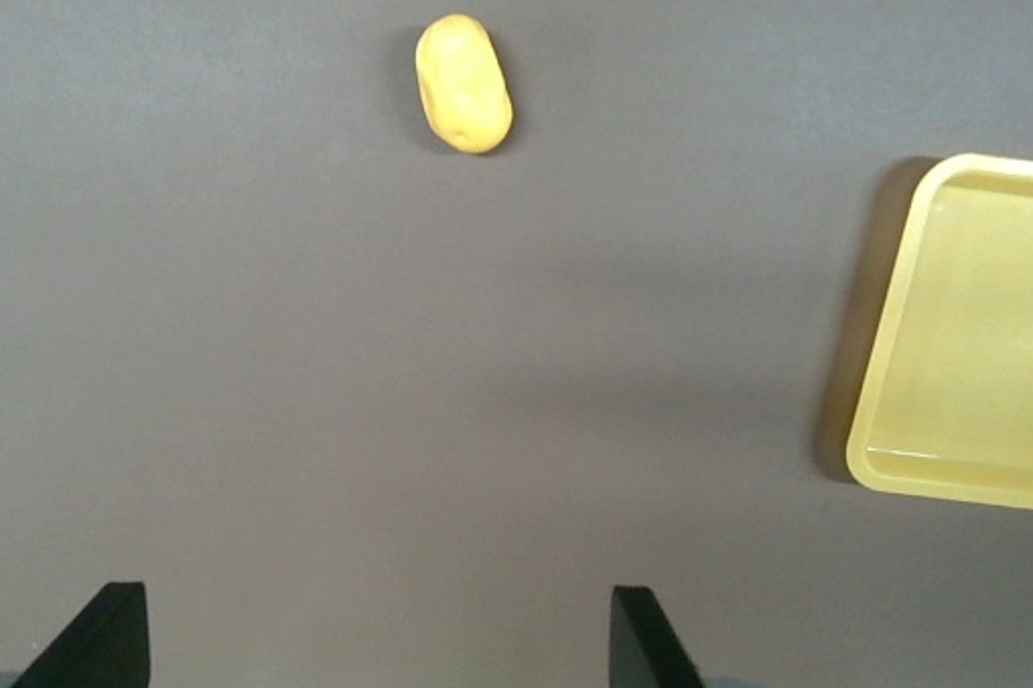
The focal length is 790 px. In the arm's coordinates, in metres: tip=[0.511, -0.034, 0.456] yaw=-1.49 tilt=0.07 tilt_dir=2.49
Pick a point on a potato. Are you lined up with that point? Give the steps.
Potato: at (457, 67)
Where the gripper would land: (446, 335)
Offset right in the picture ≈ 0.013 m
Offset up in the picture ≈ 0.189 m
Picture right, in the arm's axes = (cos(yaw), sin(yaw)) = (cos(-1.49), sin(-1.49)) = (0.081, -0.997)
Picture up, in the arm's axes = (-sin(yaw), cos(yaw)) = (0.997, 0.081)
Move = offset right × picture right + offset up × picture up = 0.013 × (0.081, -0.997) + 0.189 × (0.997, 0.081) = (0.189, 0.002) m
Target = tip + move = (0.511, -0.034) + (0.189, 0.002) = (0.700, -0.032) m
Length of the move = √(0.189² + 0.002²) = 0.189 m
Lined up (within 0.02 m)? 0.189 ≥ 0.02, so no
